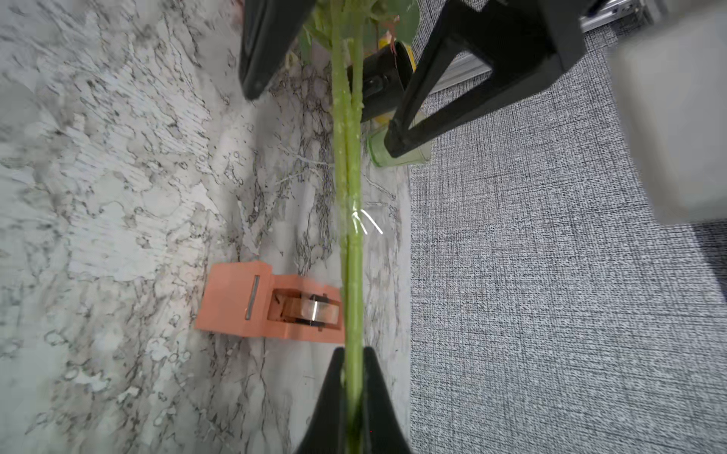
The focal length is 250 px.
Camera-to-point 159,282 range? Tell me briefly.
Close to 171 mm.
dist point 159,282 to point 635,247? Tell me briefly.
Around 642 mm.
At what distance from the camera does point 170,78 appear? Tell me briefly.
Roughly 194 mm from the viewpoint.
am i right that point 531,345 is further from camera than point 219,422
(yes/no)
Yes.
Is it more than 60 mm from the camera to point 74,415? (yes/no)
Yes.
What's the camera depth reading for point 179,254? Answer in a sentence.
That's 183 mm.
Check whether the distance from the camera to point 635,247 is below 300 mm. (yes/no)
No.
